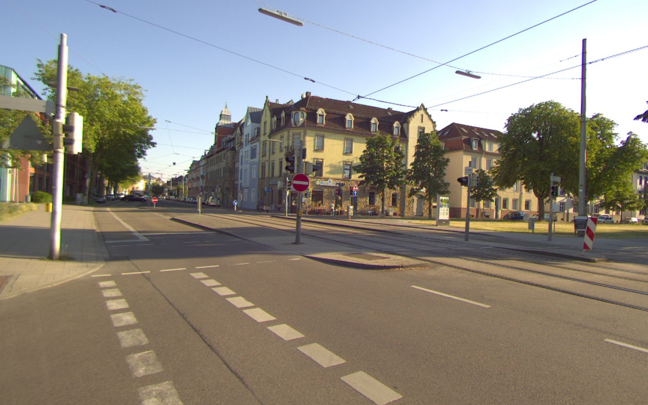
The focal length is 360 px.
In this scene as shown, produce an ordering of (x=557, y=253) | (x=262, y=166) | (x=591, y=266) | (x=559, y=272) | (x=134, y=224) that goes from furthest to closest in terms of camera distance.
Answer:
(x=262, y=166)
(x=134, y=224)
(x=557, y=253)
(x=591, y=266)
(x=559, y=272)

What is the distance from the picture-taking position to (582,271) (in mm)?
8282

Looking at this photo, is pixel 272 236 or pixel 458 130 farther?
pixel 458 130

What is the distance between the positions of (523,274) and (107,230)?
14222 mm

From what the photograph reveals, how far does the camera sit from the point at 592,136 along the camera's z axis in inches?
2017

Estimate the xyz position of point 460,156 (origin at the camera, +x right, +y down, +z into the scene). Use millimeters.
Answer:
(23501, -7586, 61778)

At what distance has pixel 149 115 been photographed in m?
48.7

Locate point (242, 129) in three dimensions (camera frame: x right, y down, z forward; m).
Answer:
(-15.46, -13.46, 68.70)

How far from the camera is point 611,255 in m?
11.9

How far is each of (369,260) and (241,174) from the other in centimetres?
6312

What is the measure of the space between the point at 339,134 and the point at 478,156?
27.7m

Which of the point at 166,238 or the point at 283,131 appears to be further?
the point at 283,131

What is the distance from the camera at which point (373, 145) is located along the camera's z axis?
38.5 metres

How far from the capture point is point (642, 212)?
71.9m

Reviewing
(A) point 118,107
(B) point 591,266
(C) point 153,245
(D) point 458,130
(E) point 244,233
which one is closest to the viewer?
(B) point 591,266

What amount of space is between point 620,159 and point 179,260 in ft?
193

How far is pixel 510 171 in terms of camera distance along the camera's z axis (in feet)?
169

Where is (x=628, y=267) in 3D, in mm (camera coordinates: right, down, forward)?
(7911, 1618, 9342)

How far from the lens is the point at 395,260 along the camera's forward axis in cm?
815

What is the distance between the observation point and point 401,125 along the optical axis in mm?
57479

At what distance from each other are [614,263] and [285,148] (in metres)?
43.3

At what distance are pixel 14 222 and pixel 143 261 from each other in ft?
32.1

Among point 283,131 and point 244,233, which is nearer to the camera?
point 244,233
